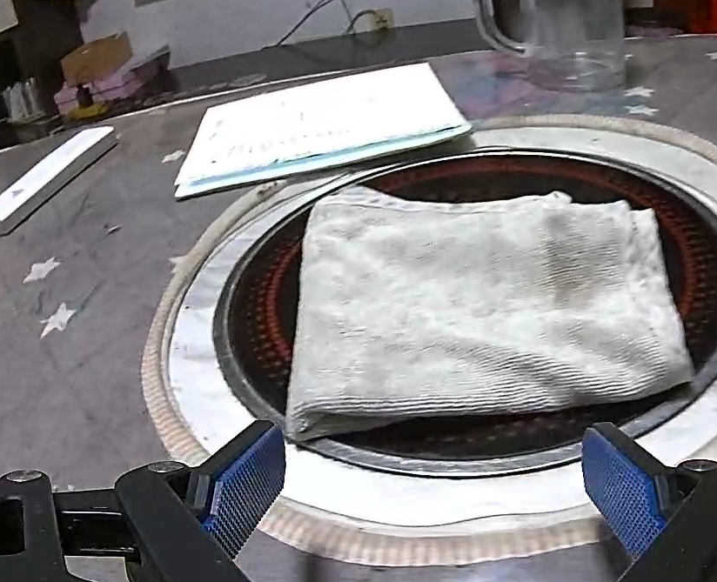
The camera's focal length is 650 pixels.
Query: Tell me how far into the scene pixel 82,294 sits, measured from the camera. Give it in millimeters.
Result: about 317 millimeters
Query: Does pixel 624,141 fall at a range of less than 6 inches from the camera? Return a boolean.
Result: false
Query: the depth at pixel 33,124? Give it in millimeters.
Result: about 2149 millimeters
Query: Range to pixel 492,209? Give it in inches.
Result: about 11.1 inches
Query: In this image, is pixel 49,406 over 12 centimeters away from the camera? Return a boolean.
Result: true
